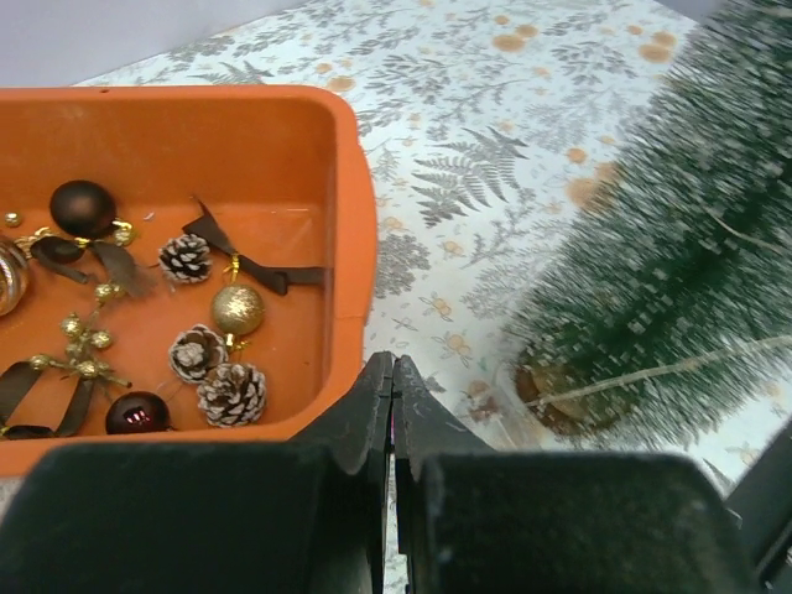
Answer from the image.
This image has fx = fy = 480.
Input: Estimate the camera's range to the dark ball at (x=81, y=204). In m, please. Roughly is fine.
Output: ~0.38 m
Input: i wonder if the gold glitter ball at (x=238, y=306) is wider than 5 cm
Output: no
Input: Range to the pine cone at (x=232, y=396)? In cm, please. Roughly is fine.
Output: ~30 cm
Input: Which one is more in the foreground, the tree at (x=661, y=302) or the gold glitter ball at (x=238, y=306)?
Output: the tree
